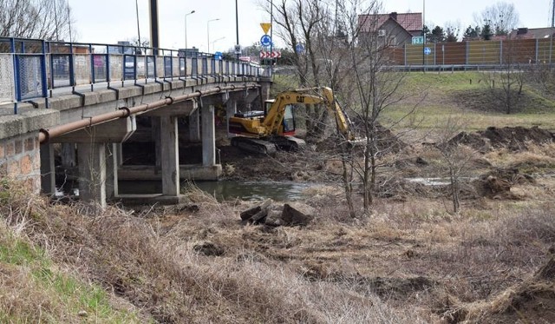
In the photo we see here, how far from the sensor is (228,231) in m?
16.2

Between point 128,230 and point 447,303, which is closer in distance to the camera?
point 128,230

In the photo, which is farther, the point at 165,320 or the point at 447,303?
the point at 447,303

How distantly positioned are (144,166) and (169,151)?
6.10m

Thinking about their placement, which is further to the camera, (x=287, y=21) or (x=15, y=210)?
(x=287, y=21)

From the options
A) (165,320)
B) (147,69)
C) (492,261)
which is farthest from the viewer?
(147,69)

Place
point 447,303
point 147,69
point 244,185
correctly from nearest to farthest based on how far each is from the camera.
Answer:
point 447,303
point 147,69
point 244,185

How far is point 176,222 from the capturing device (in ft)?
61.0

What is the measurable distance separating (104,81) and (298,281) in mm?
9890

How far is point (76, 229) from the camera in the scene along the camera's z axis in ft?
24.0

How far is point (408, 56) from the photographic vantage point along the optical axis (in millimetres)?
74688

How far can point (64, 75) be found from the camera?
14.8 meters

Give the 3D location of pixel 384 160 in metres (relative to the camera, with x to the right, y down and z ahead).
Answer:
(3.72, -0.06, 24.11)

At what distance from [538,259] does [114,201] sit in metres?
17.1

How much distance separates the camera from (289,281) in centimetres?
908

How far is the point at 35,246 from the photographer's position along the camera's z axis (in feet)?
21.4

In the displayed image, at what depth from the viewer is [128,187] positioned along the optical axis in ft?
104

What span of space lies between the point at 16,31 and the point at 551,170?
2548 centimetres

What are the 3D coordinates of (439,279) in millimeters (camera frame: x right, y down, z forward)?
(2476, 1793, 10641)

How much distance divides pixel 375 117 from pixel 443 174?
7649 millimetres

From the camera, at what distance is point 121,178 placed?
3309 centimetres

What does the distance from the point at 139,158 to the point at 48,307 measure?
31.8 metres

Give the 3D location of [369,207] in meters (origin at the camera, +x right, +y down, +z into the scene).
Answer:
(2.52, 1.23, 18.95)
